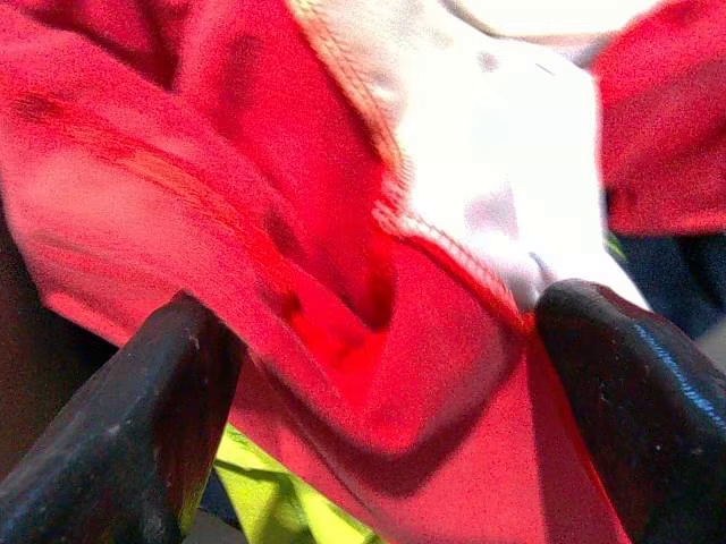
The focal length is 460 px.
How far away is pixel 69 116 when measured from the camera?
3.17 inches

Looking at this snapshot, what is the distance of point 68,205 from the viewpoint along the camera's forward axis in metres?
0.085

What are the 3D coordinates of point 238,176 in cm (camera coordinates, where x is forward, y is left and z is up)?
(8.1, 2.3, 1.7)

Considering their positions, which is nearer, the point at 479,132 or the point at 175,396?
the point at 175,396

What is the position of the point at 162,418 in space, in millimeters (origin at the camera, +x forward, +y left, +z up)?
(61, 27, -20)

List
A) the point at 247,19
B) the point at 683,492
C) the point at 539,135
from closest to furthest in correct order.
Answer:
the point at 683,492, the point at 247,19, the point at 539,135

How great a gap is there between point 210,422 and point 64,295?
2.38 inches

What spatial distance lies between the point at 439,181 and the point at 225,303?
4.8 centimetres

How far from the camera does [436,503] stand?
0.349 feet

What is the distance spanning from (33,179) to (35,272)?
1.45 inches

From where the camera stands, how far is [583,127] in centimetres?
12.7

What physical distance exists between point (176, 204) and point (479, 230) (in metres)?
0.057

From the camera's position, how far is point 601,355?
0.079 metres

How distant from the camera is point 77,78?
0.262 feet

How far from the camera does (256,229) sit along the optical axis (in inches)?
3.12

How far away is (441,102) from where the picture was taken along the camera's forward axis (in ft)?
0.330

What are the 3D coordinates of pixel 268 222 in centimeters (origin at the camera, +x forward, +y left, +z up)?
(8.1, 1.7, 0.9)

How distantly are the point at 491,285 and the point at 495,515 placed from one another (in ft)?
0.185

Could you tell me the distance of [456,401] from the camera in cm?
9.0

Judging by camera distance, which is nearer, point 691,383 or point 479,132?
point 691,383

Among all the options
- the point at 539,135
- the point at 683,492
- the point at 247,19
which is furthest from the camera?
the point at 539,135

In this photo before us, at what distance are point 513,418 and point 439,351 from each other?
0.032 m
